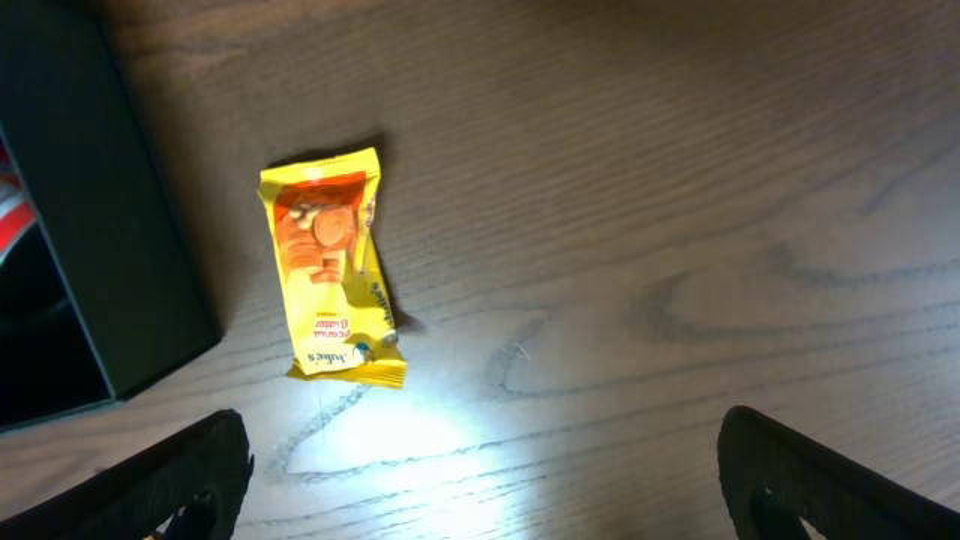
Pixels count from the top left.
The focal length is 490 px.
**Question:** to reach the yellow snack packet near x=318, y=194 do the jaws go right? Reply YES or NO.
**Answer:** NO

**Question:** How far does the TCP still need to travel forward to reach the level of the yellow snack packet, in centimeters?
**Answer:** About 16.1 centimetres

